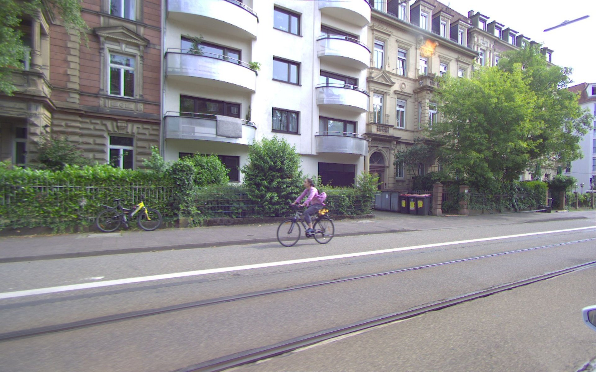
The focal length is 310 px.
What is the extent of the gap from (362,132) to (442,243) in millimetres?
14022

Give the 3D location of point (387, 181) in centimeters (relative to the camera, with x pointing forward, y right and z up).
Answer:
(2273, 651, 46)

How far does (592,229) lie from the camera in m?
11.9

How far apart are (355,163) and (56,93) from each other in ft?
54.3

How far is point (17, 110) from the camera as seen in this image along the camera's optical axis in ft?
35.9

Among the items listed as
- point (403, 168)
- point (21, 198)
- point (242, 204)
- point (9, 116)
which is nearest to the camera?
point (21, 198)

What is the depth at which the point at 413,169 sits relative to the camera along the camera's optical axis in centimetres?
2446

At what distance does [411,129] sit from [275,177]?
651 inches

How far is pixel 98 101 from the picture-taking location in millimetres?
13741

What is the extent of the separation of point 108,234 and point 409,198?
14.3 m

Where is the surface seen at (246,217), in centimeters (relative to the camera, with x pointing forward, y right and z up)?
(1121, -199, -105)

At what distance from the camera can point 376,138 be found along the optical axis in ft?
72.7

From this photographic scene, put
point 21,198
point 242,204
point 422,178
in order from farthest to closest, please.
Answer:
1. point 422,178
2. point 242,204
3. point 21,198

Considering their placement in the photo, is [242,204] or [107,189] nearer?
[107,189]

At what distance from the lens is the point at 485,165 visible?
61.2ft

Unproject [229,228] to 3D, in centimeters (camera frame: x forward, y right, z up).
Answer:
(987, -229, -124)

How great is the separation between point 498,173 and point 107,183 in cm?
1989

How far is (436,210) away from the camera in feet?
54.1

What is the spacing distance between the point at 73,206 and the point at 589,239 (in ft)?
50.3

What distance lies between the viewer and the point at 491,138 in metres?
18.6

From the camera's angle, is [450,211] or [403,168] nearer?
[450,211]

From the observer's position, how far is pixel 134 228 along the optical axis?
30.0ft

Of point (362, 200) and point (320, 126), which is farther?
point (320, 126)
